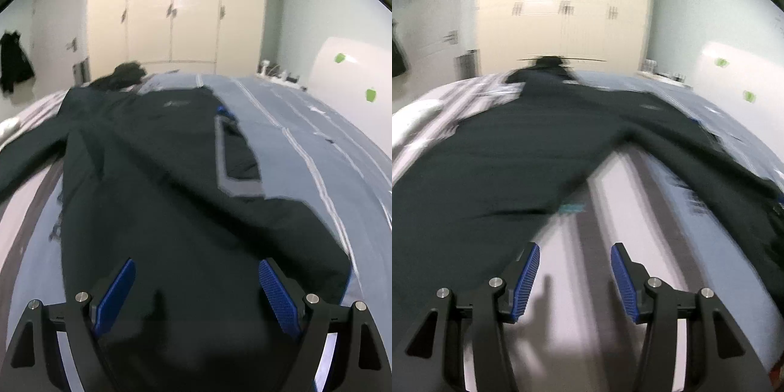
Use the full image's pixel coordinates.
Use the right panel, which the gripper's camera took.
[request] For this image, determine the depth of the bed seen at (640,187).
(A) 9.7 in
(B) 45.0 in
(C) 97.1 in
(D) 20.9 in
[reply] A
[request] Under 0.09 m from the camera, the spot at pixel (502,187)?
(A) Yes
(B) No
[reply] B
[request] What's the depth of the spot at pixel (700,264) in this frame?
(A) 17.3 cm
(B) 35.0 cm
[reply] A
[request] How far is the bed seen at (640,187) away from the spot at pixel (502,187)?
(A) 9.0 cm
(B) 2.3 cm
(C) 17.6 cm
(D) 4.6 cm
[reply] C
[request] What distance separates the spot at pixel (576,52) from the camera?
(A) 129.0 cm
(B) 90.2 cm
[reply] A
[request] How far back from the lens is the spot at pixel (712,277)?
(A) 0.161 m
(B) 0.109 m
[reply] A
